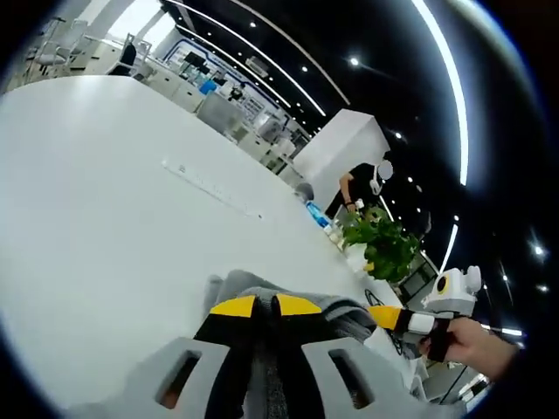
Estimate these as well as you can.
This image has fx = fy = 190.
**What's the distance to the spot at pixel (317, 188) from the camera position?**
314.8 cm

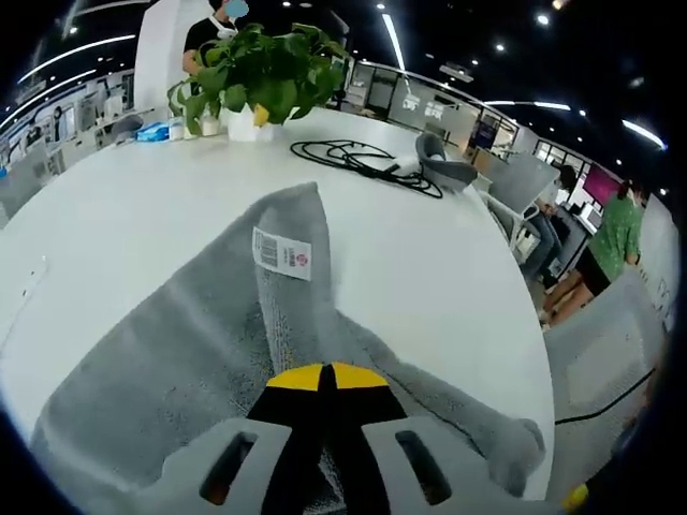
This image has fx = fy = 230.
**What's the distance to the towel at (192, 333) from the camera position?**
12.4 cm

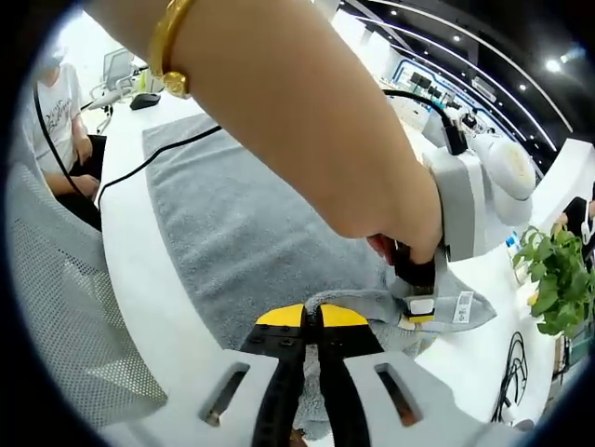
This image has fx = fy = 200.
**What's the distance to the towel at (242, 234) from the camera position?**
20.9 cm

